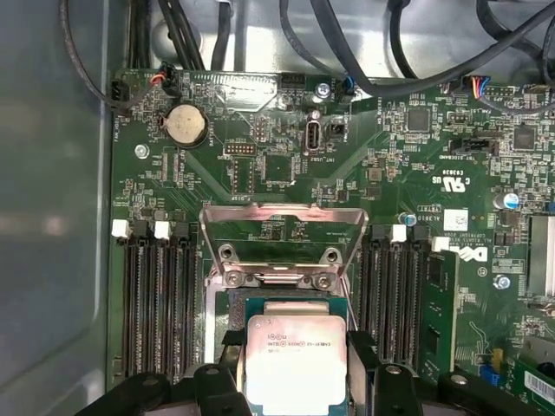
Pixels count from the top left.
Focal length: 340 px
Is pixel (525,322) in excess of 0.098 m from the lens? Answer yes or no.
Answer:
yes
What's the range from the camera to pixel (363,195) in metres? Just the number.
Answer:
0.186
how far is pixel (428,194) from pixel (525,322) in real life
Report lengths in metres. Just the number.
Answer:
0.089
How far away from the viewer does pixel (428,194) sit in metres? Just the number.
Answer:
0.186
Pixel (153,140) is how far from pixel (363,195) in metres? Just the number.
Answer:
0.117
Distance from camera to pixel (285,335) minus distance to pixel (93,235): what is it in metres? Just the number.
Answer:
-0.029
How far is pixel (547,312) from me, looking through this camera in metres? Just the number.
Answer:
0.187
